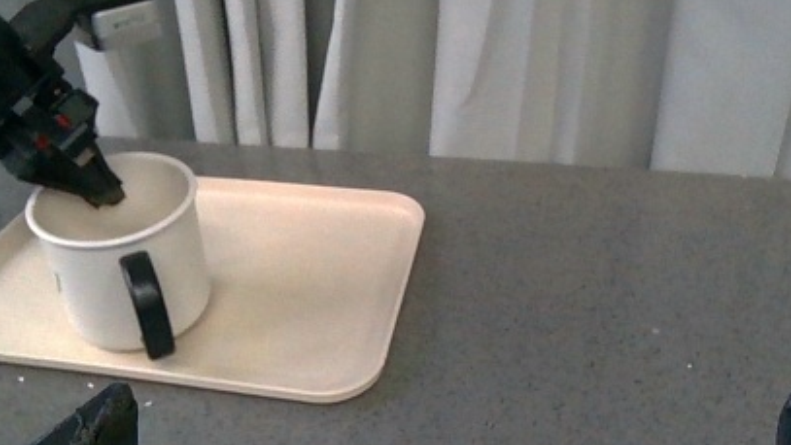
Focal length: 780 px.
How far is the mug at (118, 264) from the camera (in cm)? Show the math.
Real span ≈ 8.7 cm
Edges: (60, 291), (199, 227)
Apparent span = sqrt((199 - 60)^2 + (291 - 227)^2) = 153 px
Distance from the camera = focal length * real span / apparent span = 780 * 8.7 / 153 = 44.4 cm
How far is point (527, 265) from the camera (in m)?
0.546
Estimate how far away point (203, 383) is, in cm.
43.9
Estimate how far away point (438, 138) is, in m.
0.669
